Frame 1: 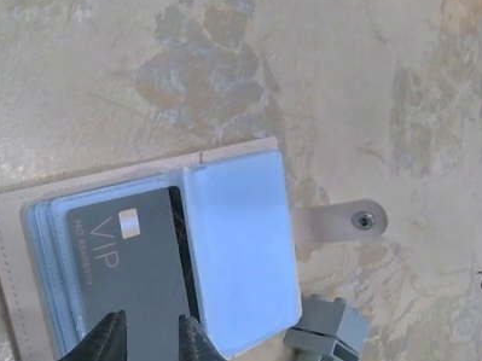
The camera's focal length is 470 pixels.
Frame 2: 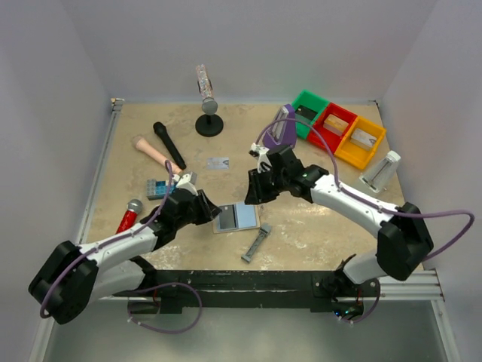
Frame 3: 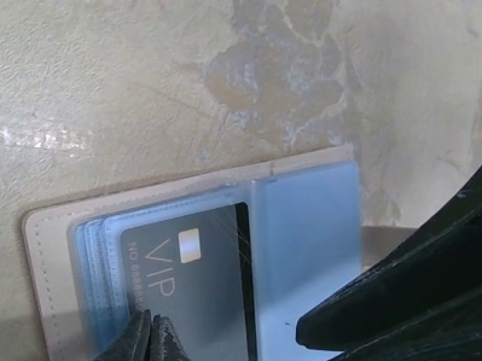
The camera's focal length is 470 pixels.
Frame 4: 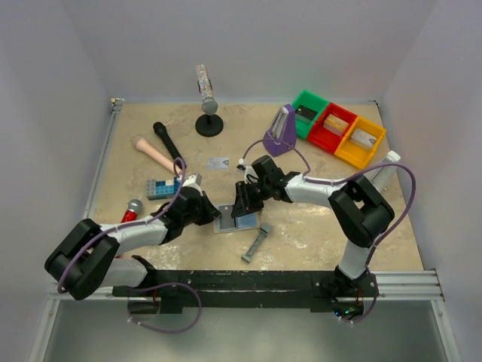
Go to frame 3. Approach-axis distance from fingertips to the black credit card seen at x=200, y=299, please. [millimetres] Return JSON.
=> {"value_mm": 18}
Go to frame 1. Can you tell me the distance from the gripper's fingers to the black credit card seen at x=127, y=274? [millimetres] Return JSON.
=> {"value_mm": 44}
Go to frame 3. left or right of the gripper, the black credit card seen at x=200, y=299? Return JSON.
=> {"value": "right"}
